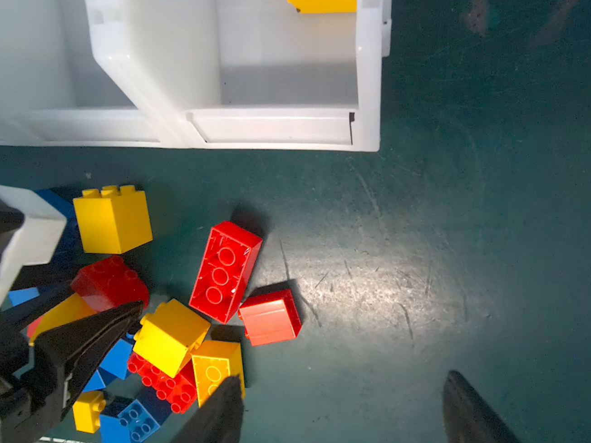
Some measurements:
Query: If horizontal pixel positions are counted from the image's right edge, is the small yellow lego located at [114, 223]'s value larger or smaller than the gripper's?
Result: Larger
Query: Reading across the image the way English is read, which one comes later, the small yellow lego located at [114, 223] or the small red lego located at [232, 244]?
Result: The small red lego
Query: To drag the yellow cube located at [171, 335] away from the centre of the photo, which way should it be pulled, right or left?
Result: Left
